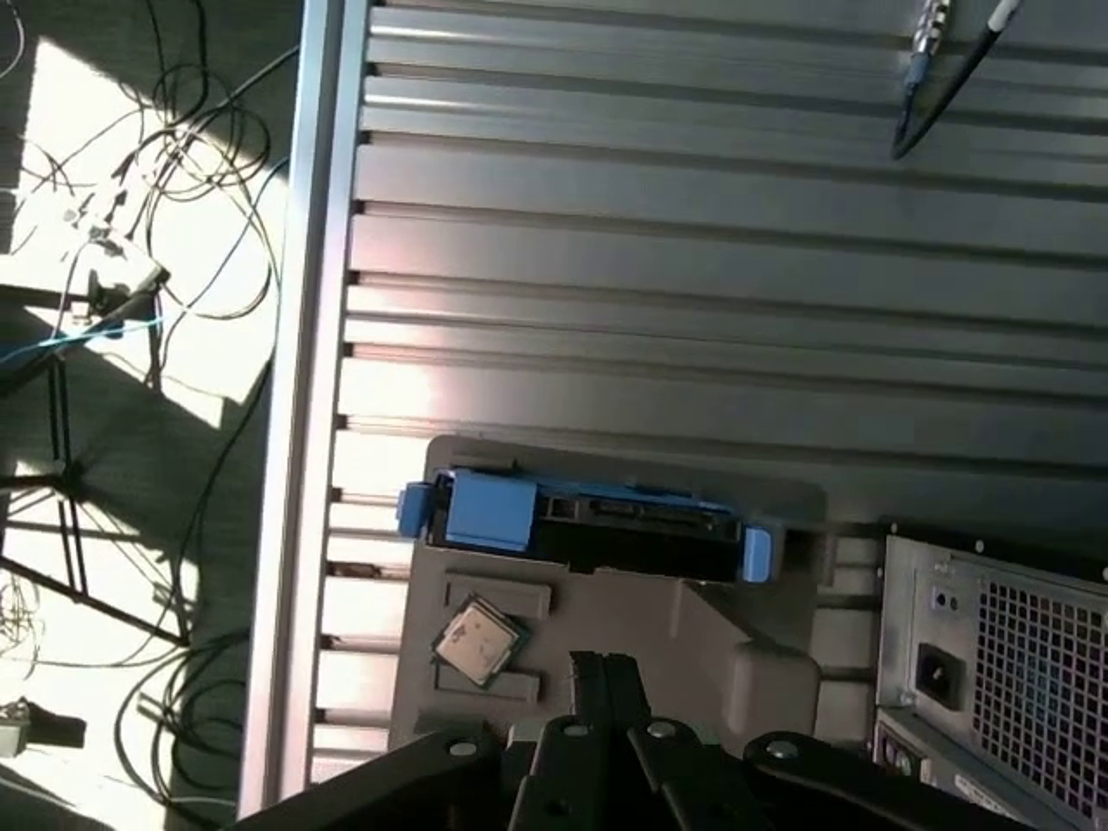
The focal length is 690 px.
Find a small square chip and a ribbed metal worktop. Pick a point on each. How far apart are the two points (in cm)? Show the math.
Small square chip: at (475, 639), depth ≈ 35.1 cm
Ribbed metal worktop: at (695, 260), depth ≈ 38.0 cm
Difference in the image plane ≈ 23.4 cm
Depth difference = 38.0 - 35.1 = 2.9 cm
Distance = sqrt(difference in the image plane^2 + depth difference^2) = sqrt(23.4^2 + 2.9^2) = 23.6 cm
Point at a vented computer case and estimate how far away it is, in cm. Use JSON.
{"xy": [1004, 676], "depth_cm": 28.9}
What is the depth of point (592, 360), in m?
0.38
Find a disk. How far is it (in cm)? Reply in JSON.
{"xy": [589, 520], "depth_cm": 22.0}
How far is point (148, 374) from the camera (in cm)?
119.7
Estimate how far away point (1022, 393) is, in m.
0.38
